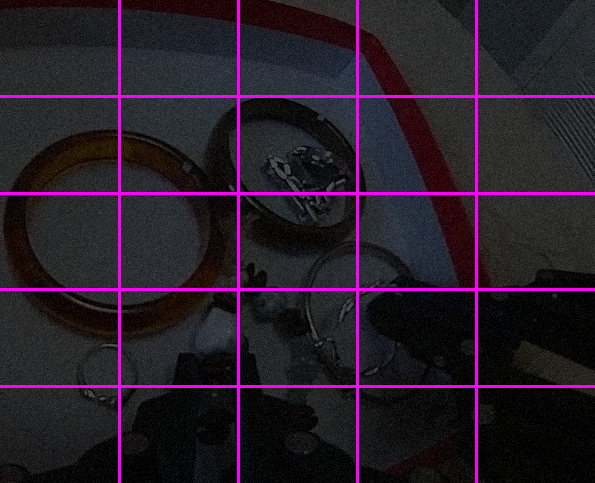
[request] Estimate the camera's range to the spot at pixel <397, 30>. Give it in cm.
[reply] The z-distance from the camera to the spot at pixel <397, 30> is 27.7 cm.
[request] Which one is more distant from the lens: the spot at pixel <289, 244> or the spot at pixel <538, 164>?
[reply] Out of the spot at pixel <289, 244> and the spot at pixel <538, 164>, the one further from the camera is the spot at pixel <538, 164>.
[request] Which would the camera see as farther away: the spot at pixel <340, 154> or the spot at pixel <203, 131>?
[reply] Comparing the spot at pixel <203, 131> and the spot at pixel <340, 154>, the more distant object is the spot at pixel <340, 154>.
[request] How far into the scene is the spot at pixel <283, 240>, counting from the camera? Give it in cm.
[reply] The distance between the lens and the spot at pixel <283, 240> is 15.6 cm.
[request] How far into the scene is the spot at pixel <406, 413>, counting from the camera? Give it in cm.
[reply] The camera sees the spot at pixel <406, 413> at a depth of 15.1 cm.
